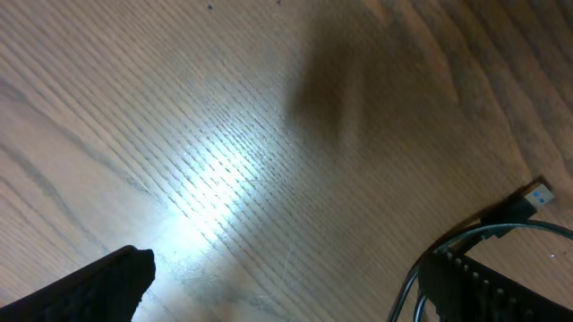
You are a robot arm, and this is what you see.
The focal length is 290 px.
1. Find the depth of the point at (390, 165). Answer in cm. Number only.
18.0
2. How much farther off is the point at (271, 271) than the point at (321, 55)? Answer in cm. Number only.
4.5
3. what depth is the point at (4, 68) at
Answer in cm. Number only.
18.8
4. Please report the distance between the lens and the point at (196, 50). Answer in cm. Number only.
17.2
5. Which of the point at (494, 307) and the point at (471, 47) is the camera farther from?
point at (471, 47)
